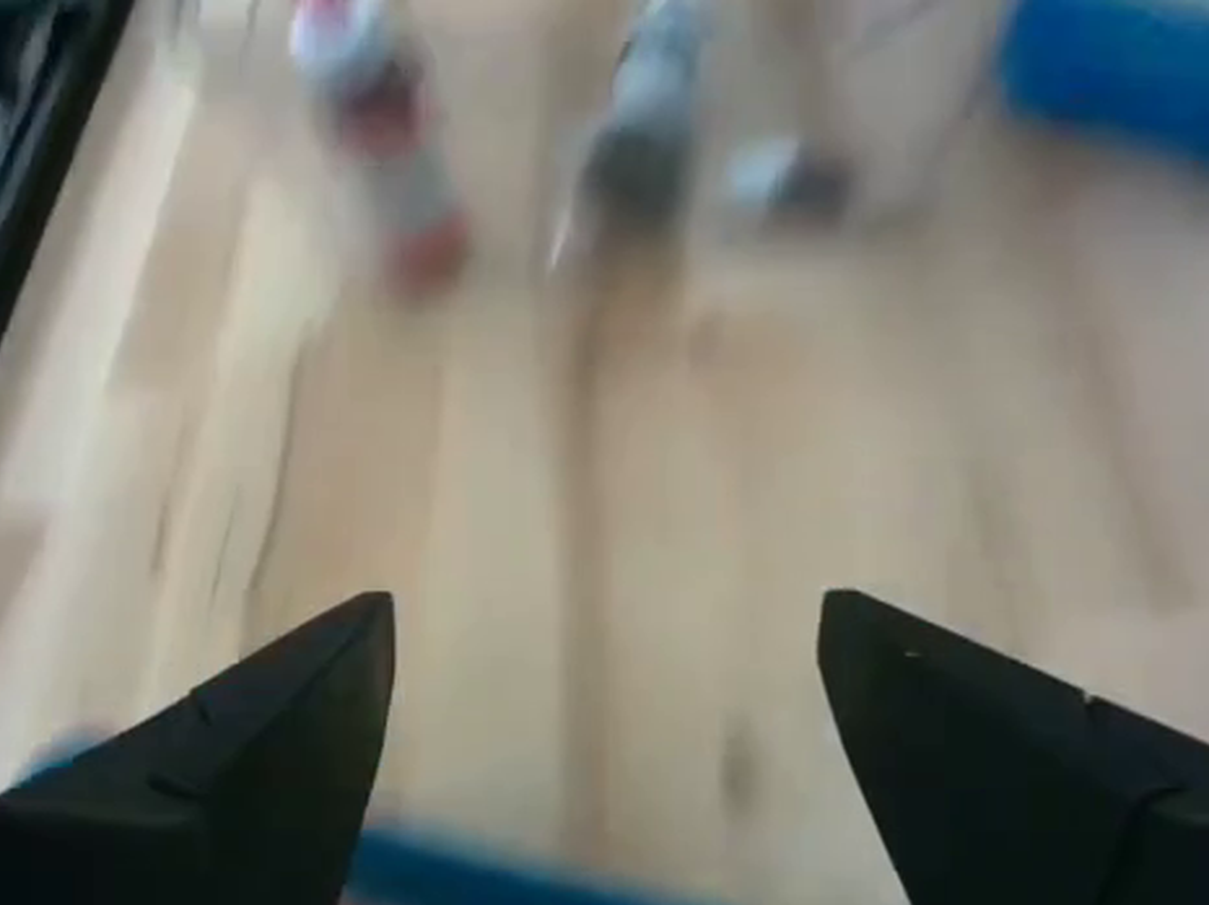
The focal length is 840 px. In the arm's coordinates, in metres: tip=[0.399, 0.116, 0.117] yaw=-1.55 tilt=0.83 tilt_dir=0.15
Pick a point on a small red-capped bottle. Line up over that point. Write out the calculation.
Small red-capped bottle: pixel (348, 42)
Going straight down, the gripper lands at: (649, 767)
Error right in the image ≈ -0.068 m
Error up in the image ≈ 0.182 m
Image right, in the arm's axes = (cos(yaw), sin(yaw)) = (cos(-1.55), sin(-1.55)) = (0.021, -1.000)
Image up, in the arm's axes = (-sin(yaw), cos(yaw)) = (1.000, 0.021)
Move = error right × image right + error up × image up = -0.068 × (0.021, -1.000) + 0.182 × (1.000, 0.021) = (0.181, 0.072) m
New position = tip + move = (0.399, 0.116) + (0.181, 0.072) = (0.580, 0.188) m
Distance to move = √(0.181² + 0.072²) = 0.195 m
Lined up to begin with (within 0.02 m)? 0.195 ≥ 0.02, so no
